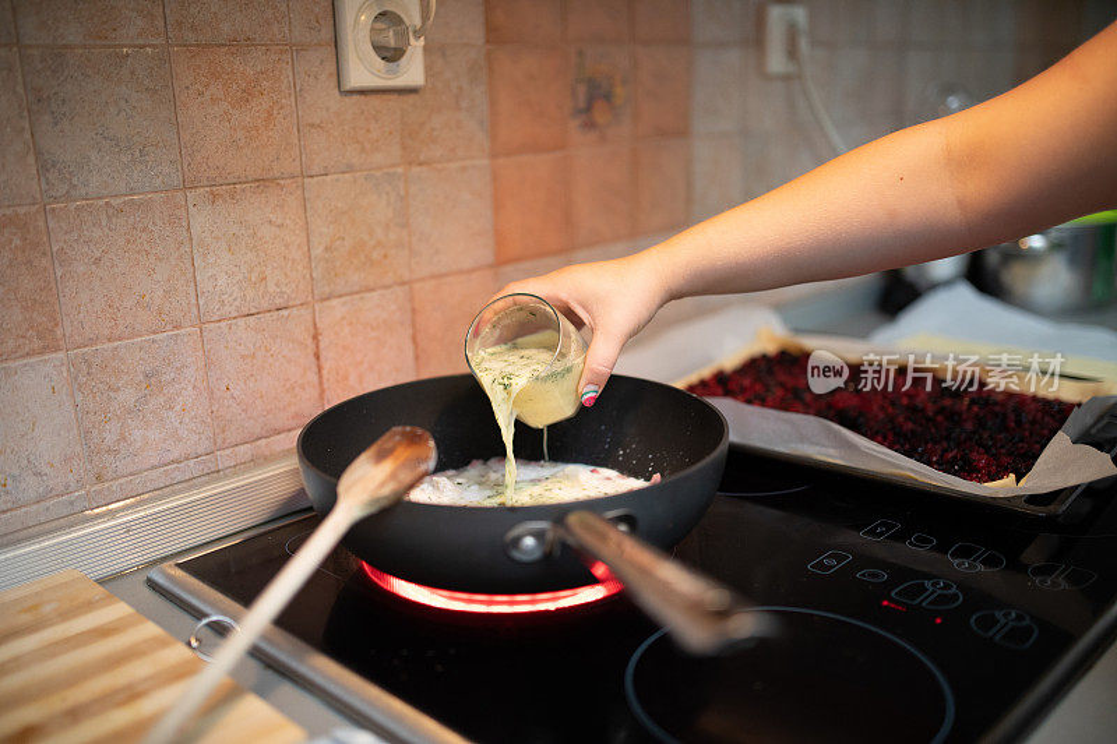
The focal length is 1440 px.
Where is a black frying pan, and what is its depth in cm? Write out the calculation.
Position in the image: (541, 529)
Edge pixels: (306, 487), (716, 483)
Apparent span = sqrt((716 - 306)^2 + (487 - 483)^2) = 410 px
True span: about 25.7 cm
Distance = focal length * true span / apparent span = 1440 * 25.7 / 410 = 90.3 cm
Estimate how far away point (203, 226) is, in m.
1.027
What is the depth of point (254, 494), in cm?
107.2
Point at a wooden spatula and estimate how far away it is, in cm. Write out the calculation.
Position in the image: (351, 507)
Edge pixels: (150, 741), (420, 429)
Apparent span = sqrt((420 - 150)^2 + (741 - 429)^2) = 413 px
True span: about 24.2 cm
Distance = focal length * true span / apparent span = 1440 * 24.2 / 413 = 84.4 cm
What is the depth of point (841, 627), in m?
0.898
